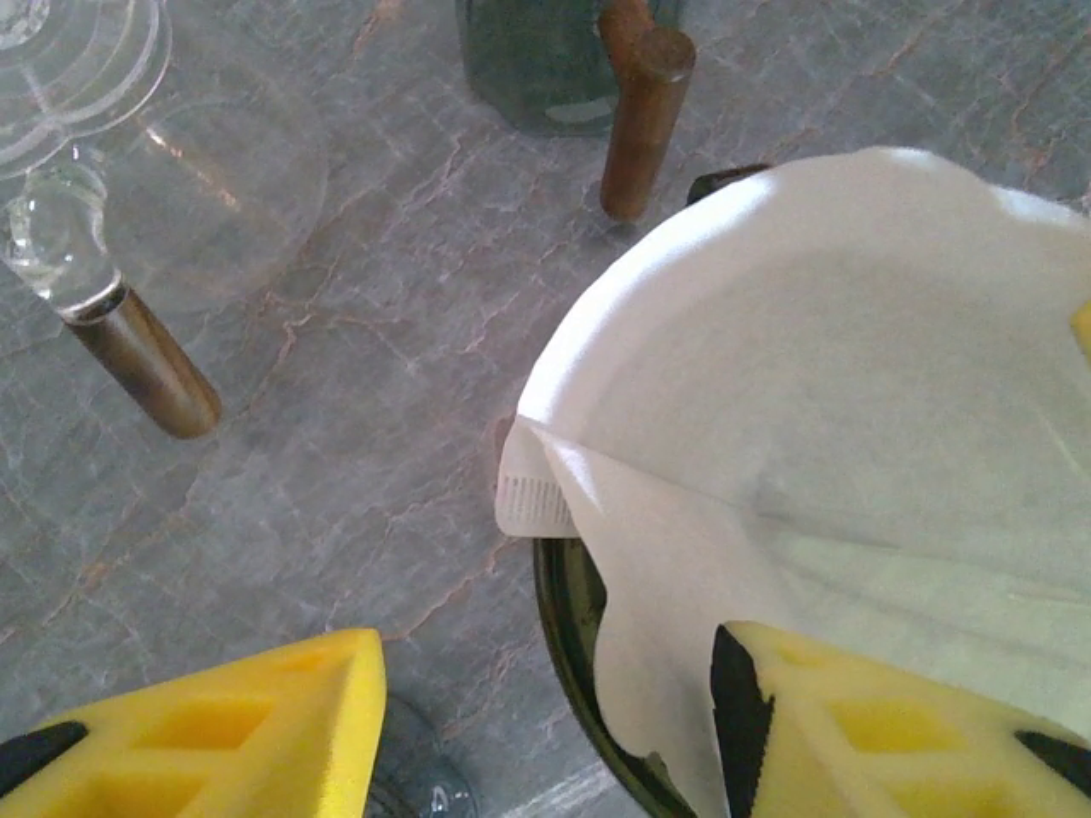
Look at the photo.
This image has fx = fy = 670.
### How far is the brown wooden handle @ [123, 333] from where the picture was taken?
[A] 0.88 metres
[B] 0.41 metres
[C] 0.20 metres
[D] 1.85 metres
[C] 0.20 metres

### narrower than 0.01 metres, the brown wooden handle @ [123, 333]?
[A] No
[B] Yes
[A] No

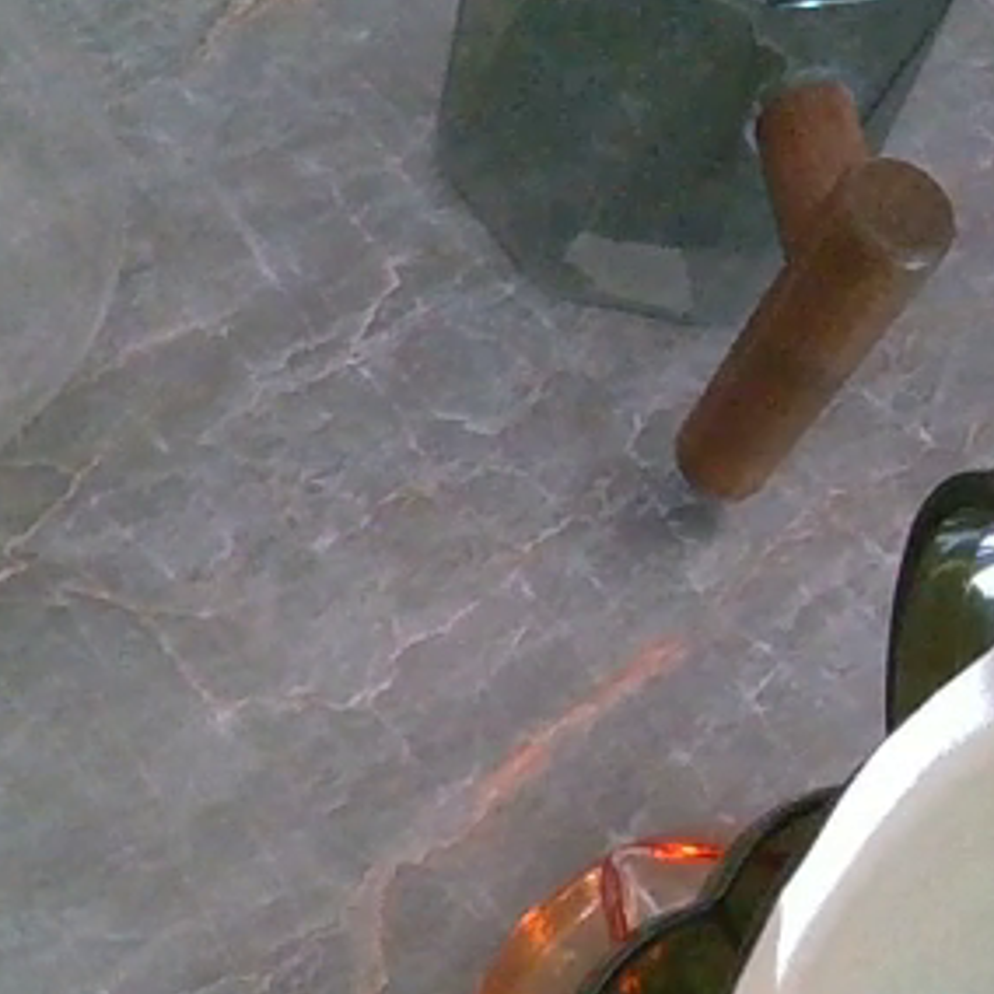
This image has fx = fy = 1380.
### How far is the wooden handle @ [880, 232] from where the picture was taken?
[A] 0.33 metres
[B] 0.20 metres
[B] 0.20 metres

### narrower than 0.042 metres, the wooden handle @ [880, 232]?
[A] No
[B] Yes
[B] Yes

